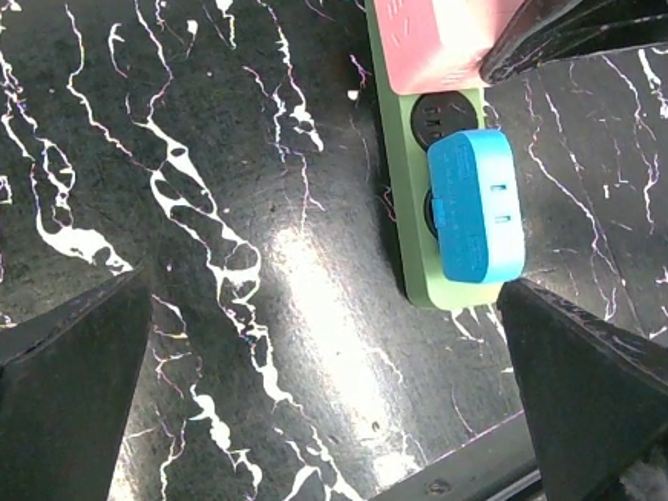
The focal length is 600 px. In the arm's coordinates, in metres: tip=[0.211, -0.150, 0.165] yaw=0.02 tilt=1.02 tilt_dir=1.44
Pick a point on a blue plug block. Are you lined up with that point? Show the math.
Blue plug block: pixel (477, 207)
Where the gripper would land if it went straight down: (256, 282)
Error right in the picture ≈ 0.078 m
Error up in the picture ≈ 0.030 m
Picture right, in the arm's axes = (cos(yaw), sin(yaw)) = (cos(0.02), sin(0.02)) = (1.000, 0.020)
Picture up, in the arm's axes = (-sin(yaw), cos(yaw)) = (-0.020, 1.000)
Move = error right × picture right + error up × picture up = 0.078 × (1.000, 0.020) + 0.030 × (-0.020, 1.000) = (0.077, 0.032) m
New position = tip + move = (0.211, -0.150) + (0.077, 0.032) = (0.288, -0.118) m
Distance to move = √(0.077² + 0.032²) = 0.083 m
Lined up (within 0.02 m)? 0.083 ≥ 0.02, so no
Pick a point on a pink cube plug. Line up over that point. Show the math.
Pink cube plug: pixel (458, 0)
Where the gripper would land if it went straight down: (256, 282)
Error right in the picture ≈ 0.066 m
Error up in the picture ≈ 0.114 m
Picture right, in the arm's axes = (cos(yaw), sin(yaw)) = (cos(0.02), sin(0.02)) = (1.000, 0.020)
Picture up, in the arm's axes = (-sin(yaw), cos(yaw)) = (-0.020, 1.000)
Move = error right × picture right + error up × picture up = 0.066 × (1.000, 0.020) + 0.114 × (-0.020, 1.000) = (0.064, 0.115) m
New position = tip + move = (0.211, -0.150) + (0.064, 0.115) = (0.275, -0.035) m
Distance to move = √(0.064² + 0.115²) = 0.132 m
Lined up before the move (within 0.02 m)? 0.132 ≥ 0.02, so no
